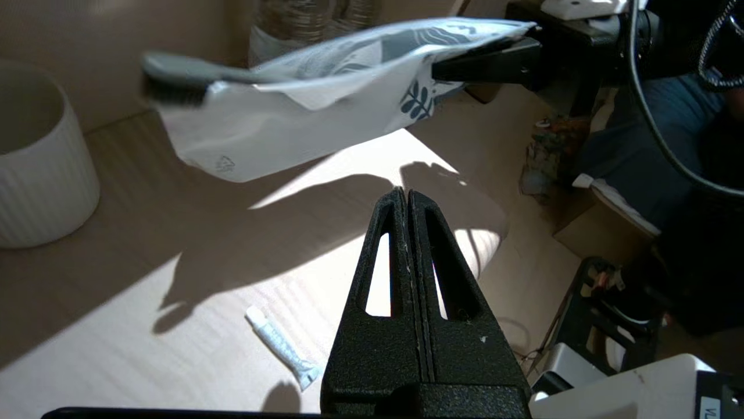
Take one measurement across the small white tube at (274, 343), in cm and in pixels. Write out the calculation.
Real size ≈ 7.1 cm
Edges: (245, 314), (312, 381)
Size in the image = sqrt((312 - 245)^2 + (381 - 314)^2) = 95 px
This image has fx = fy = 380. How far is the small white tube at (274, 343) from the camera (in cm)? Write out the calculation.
Depth = focal length * real size / size in the image = 380 * 7.1 / 95 = 28.4 cm
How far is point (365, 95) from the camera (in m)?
0.223
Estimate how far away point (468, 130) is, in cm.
182.3
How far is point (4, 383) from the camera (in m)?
0.222
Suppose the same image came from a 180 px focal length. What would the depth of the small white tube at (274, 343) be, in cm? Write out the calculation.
Depth = focal length * real size / size in the image = 180 * 7.1 / 95 = 13.5 cm
